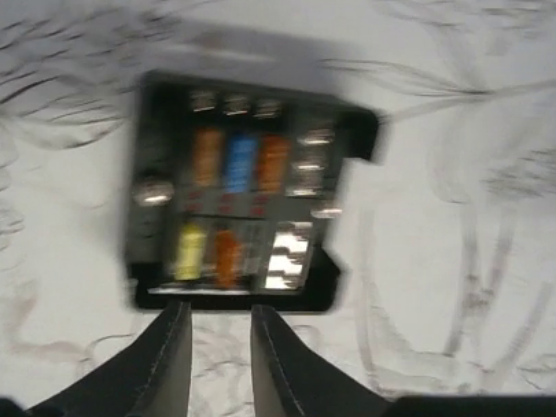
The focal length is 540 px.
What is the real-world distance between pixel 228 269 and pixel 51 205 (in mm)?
74

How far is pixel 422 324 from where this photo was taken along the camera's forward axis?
29.1 cm

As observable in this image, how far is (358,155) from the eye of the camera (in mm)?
209

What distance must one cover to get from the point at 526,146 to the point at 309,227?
125mm

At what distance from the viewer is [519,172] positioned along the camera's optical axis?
0.900ft

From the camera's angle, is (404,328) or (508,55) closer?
(508,55)

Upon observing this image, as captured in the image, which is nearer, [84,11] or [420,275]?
[84,11]

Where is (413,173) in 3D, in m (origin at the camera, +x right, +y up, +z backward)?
(0.061, 0.015, -0.254)

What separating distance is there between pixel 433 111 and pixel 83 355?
0.19 meters

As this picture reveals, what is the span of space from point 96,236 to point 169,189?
45 millimetres

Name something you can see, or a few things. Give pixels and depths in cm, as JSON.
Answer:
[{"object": "fuse box", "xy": [239, 192], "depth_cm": 19.8}]

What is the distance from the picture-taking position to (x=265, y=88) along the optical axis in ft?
0.71

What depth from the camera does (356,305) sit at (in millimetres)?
271

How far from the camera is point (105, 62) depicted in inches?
7.58

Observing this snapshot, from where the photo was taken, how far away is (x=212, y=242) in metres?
0.20

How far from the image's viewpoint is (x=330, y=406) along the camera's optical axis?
0.249ft

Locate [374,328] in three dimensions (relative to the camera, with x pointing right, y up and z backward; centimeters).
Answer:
(4.9, -6.3, -28.1)

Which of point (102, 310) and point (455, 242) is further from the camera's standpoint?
point (455, 242)
